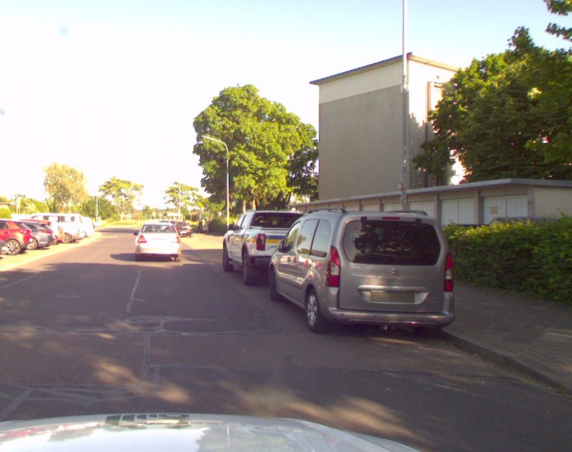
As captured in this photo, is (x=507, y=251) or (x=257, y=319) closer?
(x=257, y=319)

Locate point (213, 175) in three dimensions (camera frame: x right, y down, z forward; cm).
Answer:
(-711, -467, 4859)

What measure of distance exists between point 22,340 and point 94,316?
177 centimetres

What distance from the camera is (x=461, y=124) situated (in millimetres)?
44161

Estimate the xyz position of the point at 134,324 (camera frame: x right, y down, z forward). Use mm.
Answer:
(-2263, 1456, 7380)

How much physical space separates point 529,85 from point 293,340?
8532 millimetres

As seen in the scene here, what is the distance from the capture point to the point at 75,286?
11168 mm

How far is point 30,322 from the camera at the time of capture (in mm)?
7206

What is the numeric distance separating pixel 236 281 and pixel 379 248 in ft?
21.3

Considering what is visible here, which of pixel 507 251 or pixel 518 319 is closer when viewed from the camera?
pixel 518 319

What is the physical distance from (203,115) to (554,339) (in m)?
44.9

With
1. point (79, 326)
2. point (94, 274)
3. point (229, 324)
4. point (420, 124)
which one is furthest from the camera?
point (420, 124)

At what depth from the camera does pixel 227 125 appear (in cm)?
4721

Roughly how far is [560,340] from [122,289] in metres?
7.60

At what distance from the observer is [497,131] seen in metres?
36.4

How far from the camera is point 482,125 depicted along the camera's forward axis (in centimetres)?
3781

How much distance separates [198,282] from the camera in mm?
12963

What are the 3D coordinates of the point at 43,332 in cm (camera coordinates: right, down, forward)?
(-333, 148, 656)

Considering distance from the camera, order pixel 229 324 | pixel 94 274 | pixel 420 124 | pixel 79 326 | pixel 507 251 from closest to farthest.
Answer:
pixel 79 326
pixel 229 324
pixel 507 251
pixel 94 274
pixel 420 124

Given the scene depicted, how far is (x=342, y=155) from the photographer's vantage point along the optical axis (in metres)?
57.2

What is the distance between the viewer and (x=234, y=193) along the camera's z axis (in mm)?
49933

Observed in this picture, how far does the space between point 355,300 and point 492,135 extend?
32.3 metres
